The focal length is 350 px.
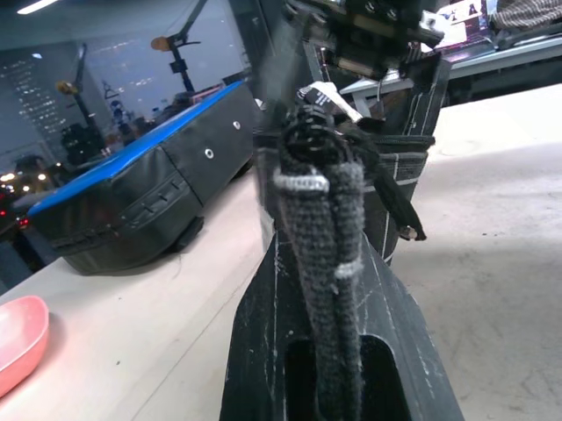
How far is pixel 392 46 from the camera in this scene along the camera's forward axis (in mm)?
156

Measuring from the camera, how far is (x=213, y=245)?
0.43m

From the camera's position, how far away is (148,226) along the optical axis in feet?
1.31

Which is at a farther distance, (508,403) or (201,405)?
(201,405)

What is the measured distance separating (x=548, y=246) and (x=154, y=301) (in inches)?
13.45

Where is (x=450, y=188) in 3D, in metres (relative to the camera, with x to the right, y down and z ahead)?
(0.170, -0.026, 0.348)

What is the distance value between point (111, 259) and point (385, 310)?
452 millimetres

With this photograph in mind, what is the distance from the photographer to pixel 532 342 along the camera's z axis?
0.17 meters

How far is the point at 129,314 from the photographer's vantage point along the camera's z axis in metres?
0.35

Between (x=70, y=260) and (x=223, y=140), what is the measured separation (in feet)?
0.89

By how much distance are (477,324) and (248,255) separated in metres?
0.23

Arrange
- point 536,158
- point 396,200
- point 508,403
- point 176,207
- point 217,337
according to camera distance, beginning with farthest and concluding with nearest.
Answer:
point 176,207, point 536,158, point 217,337, point 508,403, point 396,200

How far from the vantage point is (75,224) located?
42.6 cm

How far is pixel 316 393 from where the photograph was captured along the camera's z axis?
6.0 cm

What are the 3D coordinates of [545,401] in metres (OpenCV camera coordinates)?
(0.114, 0.081, 0.149)

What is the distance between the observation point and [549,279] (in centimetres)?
20.6

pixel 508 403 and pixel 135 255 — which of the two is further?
pixel 135 255

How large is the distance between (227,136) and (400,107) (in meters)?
0.39

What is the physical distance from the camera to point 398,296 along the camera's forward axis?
6.9cm

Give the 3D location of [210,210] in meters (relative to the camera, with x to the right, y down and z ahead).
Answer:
(-0.110, -0.004, 0.546)

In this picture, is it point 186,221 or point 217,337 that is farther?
point 186,221

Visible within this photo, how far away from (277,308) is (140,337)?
11.27 inches

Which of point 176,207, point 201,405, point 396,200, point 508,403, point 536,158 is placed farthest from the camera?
point 176,207
